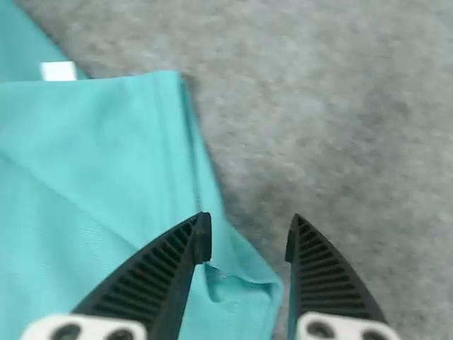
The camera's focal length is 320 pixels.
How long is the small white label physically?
1.7 cm
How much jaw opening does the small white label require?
1.0 cm
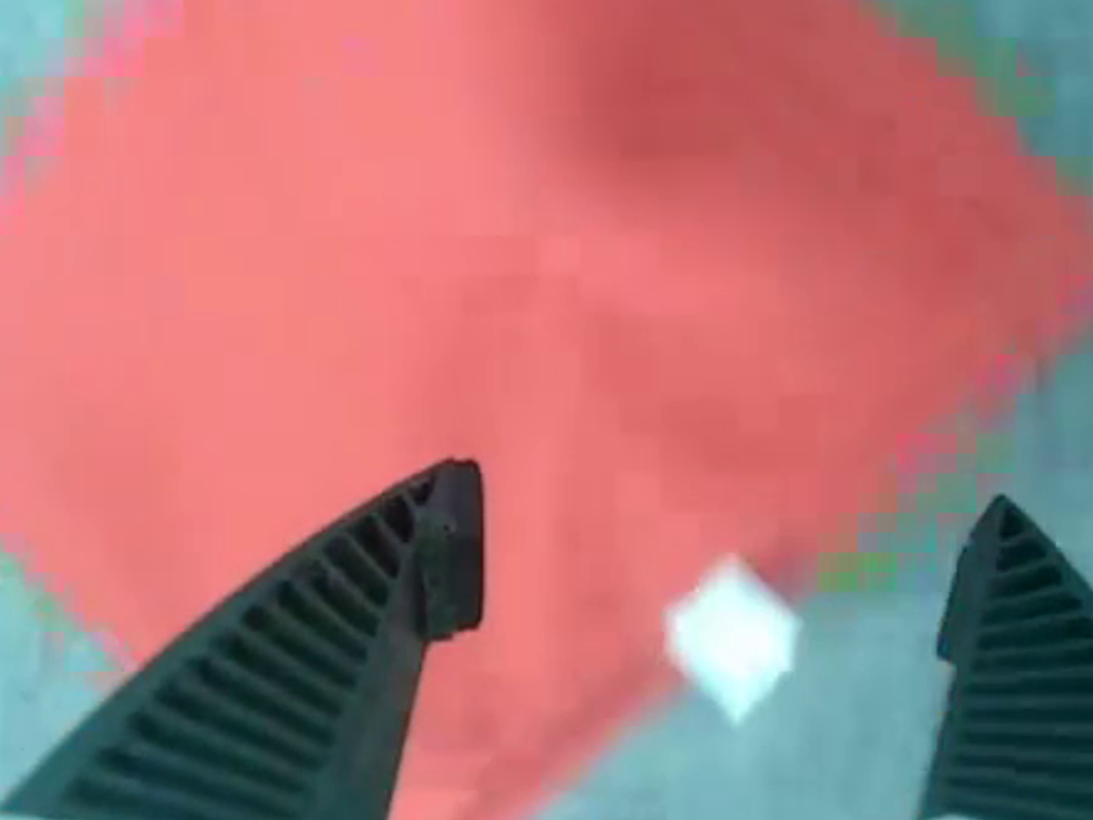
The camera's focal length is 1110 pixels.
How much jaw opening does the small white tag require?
2.2 cm
